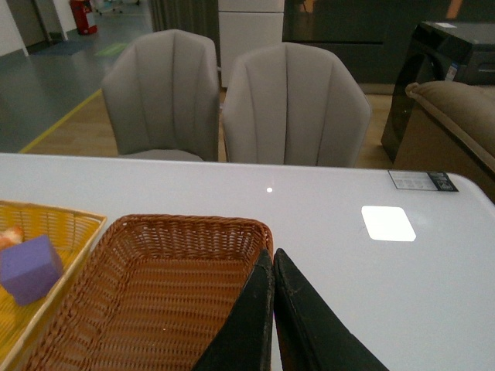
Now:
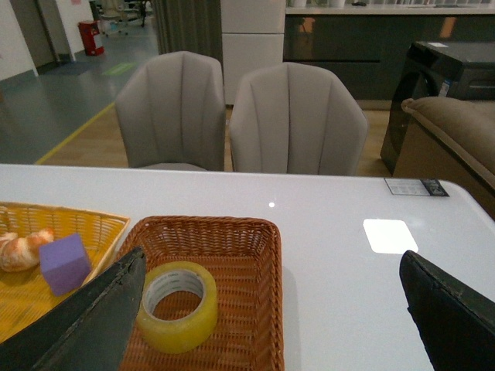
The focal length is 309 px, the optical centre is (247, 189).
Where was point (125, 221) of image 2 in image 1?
[101, 220]
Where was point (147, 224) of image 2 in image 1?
[125, 224]
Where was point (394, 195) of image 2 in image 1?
[399, 190]
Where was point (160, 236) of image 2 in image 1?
[140, 237]
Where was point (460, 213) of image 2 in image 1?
[470, 210]
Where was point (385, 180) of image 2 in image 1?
[389, 173]
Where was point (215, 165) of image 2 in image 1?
[209, 151]
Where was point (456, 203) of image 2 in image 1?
[466, 199]
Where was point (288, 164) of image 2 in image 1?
[285, 151]
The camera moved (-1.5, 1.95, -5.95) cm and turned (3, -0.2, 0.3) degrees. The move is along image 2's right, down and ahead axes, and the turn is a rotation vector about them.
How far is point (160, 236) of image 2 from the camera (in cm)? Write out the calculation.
Match in image 1: (140, 237)
Lens distortion: small
Without the rotation = (140, 237) rotated by (-3, 0.2, -0.3) degrees = (140, 254)
Parallax in x = 140 - 160 = -20 px
Pixels from centre = 140 - 247 = -107 px
Depth = (focal length · move right - pixels from centre · move ahead) / parallax = (309 · (-1.5) - (-107) · (-5.95)) / (-20) = (-463.5 - 636.65) / (-20) = -1100.15 / (-20) = 55.0 cm
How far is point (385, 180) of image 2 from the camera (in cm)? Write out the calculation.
Match in image 1: (389, 173)
Lens distortion: small
Without the rotation = (389, 173) rotated by (-3, 0.2, -0.3) degrees = (390, 188)
Parallax in y = 188 - 180 = 8 px, too small to triangulate
Estimated depth ≈ 82.7 cm
